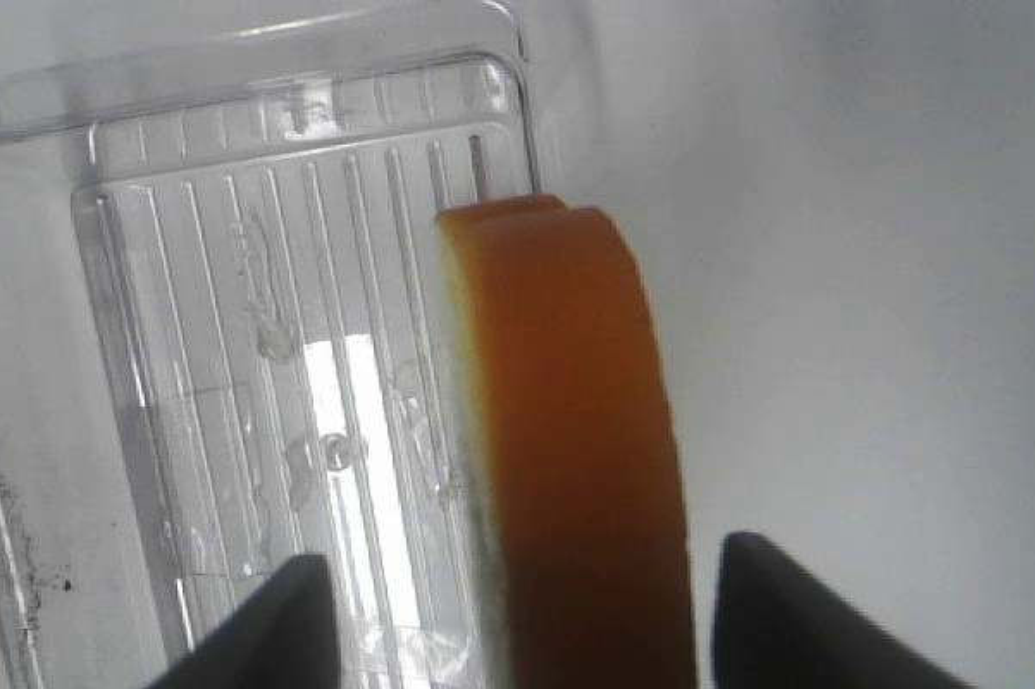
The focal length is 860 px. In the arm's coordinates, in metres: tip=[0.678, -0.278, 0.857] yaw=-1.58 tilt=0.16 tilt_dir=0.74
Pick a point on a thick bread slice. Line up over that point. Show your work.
Thick bread slice: pixel (579, 519)
Going straight down, the gripper lands at: (547, 398)
Error right in the image ≈ 0.009 m
Error up in the image ≈ 0.025 m (as if seen from straight overhead; perspective puts the point's pixel below the landing spot)
Image right, in the arm's axes = (cos(yaw), sin(yaw)) = (cos(-1.58), sin(-1.58)) = (-0.009, -1.000)
Image up, in the arm's axes = (-sin(yaw), cos(yaw)) = (1.000, -0.009)
Move = error right * image right + error up * image up = 0.009 * (-0.009, -1.000) + 0.025 * (1.000, -0.009) = (0.025, -0.009) m
New position = tip + move = (0.678, -0.278) + (0.025, -0.009) = (0.703, -0.287) m
Distance to move = sqrt(0.025^2 + (-0.009)^2) = 0.027 m
Lined up already (within 0.02 m)? 0.027 >= 0.02, so no
